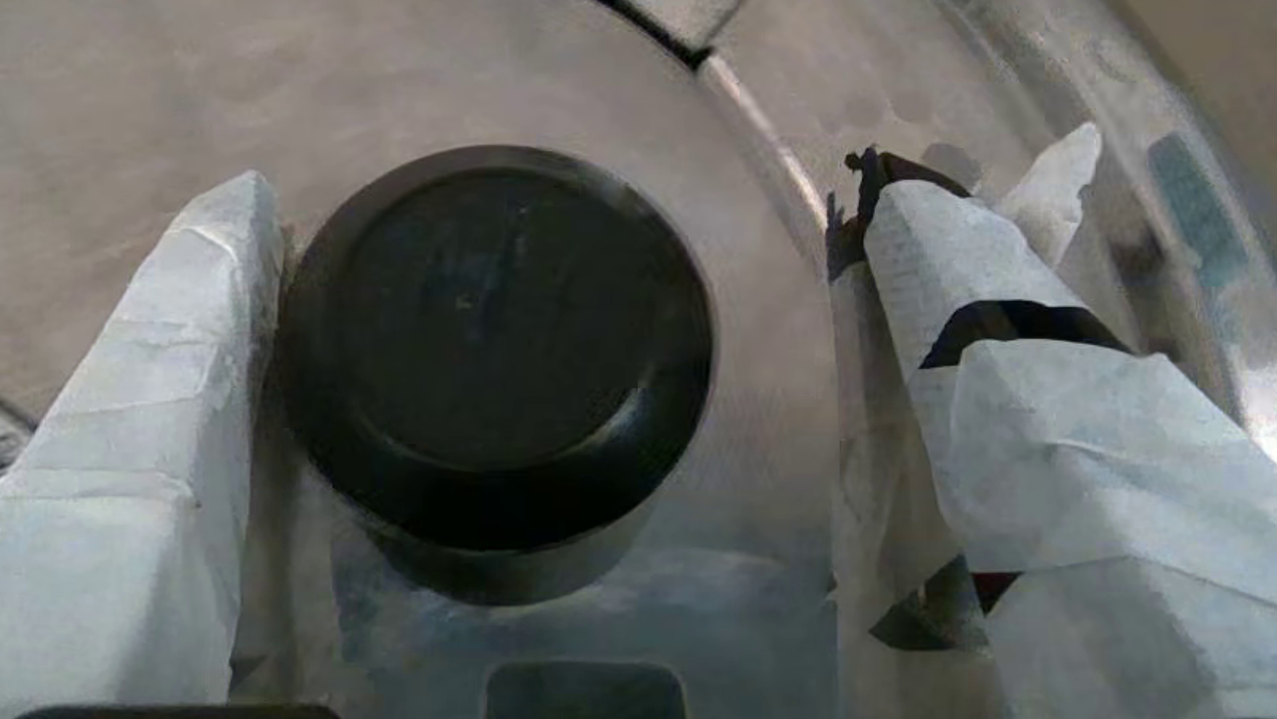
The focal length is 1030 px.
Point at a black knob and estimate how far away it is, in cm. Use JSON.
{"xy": [496, 328], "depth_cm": 10.3}
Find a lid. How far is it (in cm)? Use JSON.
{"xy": [104, 43], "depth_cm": 15.7}
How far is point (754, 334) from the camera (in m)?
0.125
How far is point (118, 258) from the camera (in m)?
0.142
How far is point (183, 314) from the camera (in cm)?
10.0
